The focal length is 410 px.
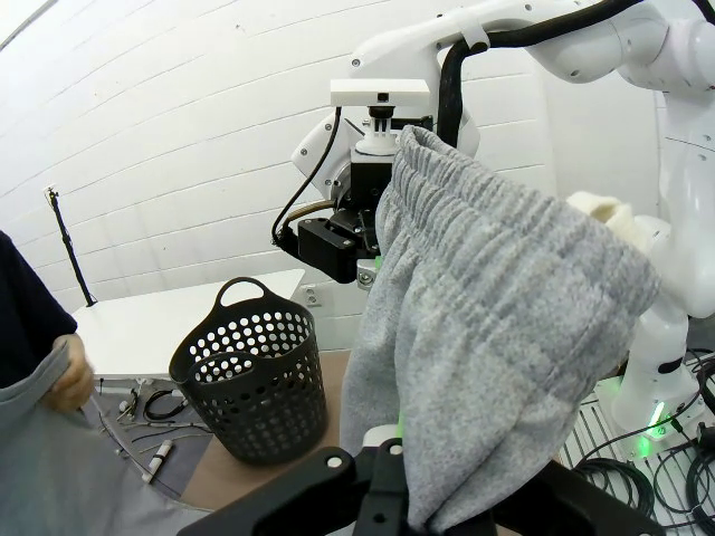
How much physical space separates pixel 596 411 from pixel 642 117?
147.7 cm

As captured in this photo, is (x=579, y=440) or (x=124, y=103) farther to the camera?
(x=124, y=103)

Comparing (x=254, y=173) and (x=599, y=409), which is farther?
(x=254, y=173)

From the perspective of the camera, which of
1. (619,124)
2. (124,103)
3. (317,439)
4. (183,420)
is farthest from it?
(183,420)

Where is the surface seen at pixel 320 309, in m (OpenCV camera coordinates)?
(-0.183, 0.184, 2.029)

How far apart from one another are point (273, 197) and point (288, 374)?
1372 millimetres

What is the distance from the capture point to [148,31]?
61.47 inches

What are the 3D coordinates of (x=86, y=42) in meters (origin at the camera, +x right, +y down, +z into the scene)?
(-1.471, -1.256, 1.587)

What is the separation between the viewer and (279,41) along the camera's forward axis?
1563mm

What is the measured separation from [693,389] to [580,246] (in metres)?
0.840

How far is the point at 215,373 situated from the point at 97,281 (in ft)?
6.510

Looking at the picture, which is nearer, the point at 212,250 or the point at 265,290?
the point at 265,290

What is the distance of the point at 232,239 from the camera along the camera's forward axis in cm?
189.4

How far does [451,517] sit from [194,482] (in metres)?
0.652

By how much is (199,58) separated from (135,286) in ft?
4.276

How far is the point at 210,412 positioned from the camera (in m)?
0.526

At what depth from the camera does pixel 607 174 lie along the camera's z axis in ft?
5.124

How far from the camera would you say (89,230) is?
201.1 cm

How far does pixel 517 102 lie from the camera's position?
5.126 ft

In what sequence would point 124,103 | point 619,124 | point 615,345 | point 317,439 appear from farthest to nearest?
1. point 124,103
2. point 619,124
3. point 317,439
4. point 615,345

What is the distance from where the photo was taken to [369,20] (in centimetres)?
150.0

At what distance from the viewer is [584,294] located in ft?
0.222

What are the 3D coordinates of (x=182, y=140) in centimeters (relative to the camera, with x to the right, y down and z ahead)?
(-83.9, -64.4, 175.9)
